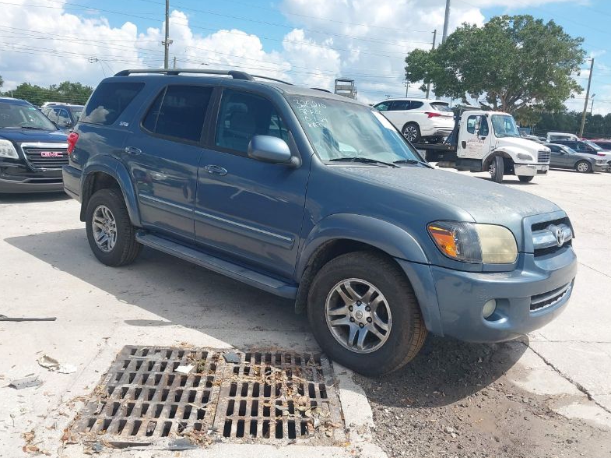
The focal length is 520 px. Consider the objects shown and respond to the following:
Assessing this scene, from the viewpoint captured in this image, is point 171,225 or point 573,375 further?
point 171,225

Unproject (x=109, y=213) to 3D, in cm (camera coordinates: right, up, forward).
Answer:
(-200, 16, 526)

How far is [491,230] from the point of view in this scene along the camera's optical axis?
317 cm

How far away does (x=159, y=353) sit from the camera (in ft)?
11.8

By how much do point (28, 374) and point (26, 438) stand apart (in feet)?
2.34

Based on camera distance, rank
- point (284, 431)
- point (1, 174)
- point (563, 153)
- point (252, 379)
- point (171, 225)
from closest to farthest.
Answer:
point (284, 431) < point (252, 379) < point (171, 225) < point (1, 174) < point (563, 153)

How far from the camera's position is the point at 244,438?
2.71 metres

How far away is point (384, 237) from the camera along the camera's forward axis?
322cm

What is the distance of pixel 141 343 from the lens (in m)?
3.71

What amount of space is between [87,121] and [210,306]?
2645 mm

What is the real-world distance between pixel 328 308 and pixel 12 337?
2.29 meters

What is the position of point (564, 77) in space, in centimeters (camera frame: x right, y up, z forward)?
(1889, 1104, 3801)

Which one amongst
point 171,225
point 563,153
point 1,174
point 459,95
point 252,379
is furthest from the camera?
point 459,95

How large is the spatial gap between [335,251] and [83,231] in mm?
4527

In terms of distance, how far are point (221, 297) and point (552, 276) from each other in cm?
276

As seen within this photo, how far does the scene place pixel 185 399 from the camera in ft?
9.92

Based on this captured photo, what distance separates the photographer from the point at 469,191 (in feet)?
11.8

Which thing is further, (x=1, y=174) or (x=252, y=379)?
(x=1, y=174)

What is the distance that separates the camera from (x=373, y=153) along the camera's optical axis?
421 centimetres

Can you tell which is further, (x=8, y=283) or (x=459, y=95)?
(x=459, y=95)

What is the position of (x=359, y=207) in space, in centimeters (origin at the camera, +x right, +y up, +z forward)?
(36, 14, 341)

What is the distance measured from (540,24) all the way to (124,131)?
40.8m

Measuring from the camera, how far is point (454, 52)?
126 ft
